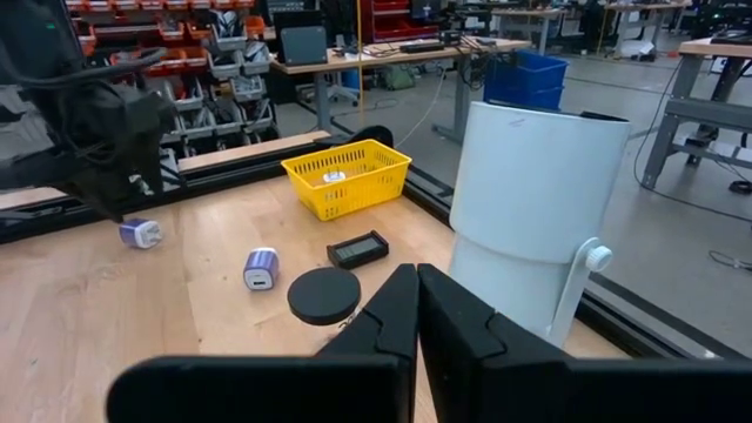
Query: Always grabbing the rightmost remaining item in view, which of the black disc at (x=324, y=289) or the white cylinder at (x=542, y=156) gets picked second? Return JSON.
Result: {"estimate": "the black disc"}
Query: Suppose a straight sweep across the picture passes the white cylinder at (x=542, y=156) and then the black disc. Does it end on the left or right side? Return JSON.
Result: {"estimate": "left"}
